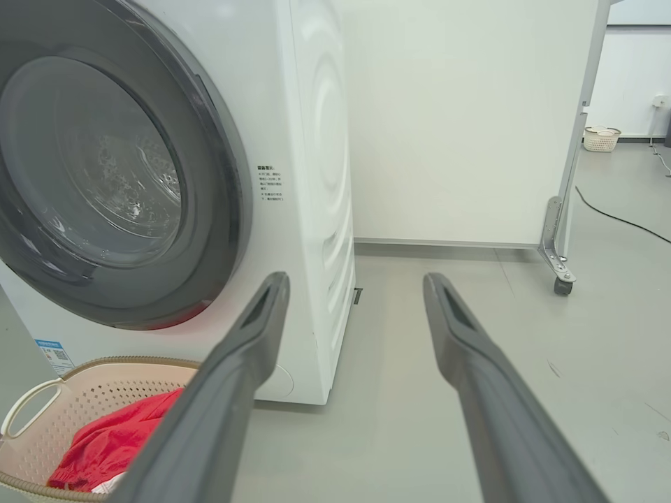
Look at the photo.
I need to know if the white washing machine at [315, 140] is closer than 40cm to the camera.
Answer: no
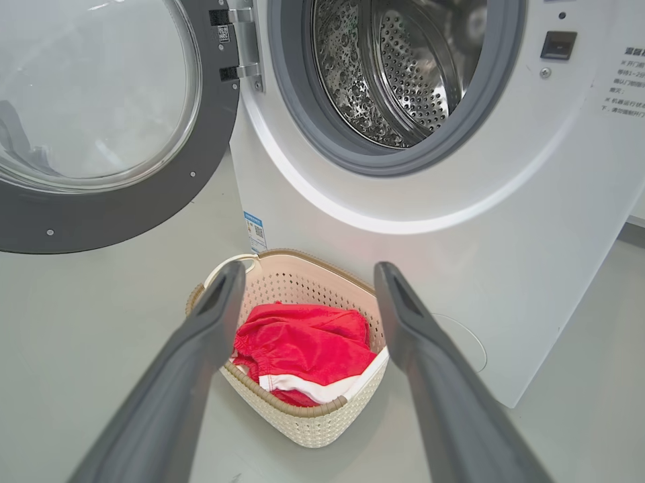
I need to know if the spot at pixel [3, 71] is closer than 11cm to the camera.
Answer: no
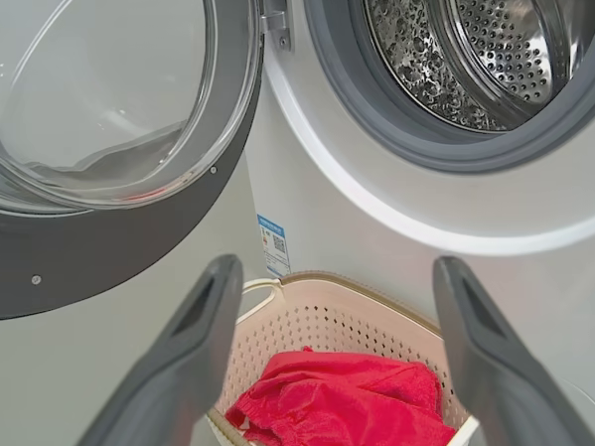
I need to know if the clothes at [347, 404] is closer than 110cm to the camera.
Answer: yes
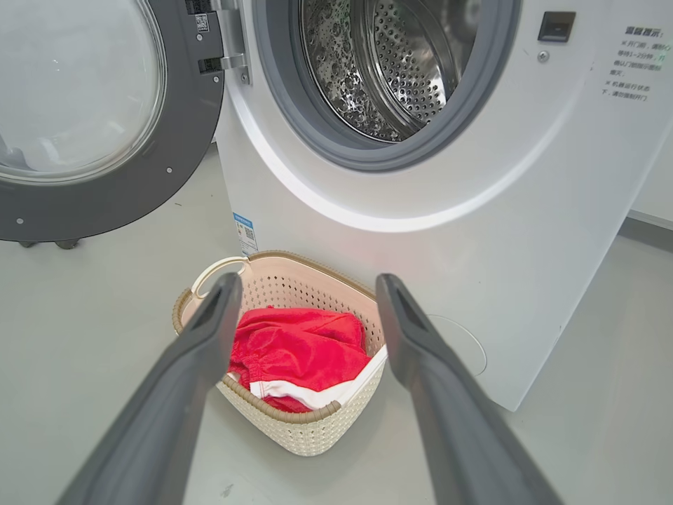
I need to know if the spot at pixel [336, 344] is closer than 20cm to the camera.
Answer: no
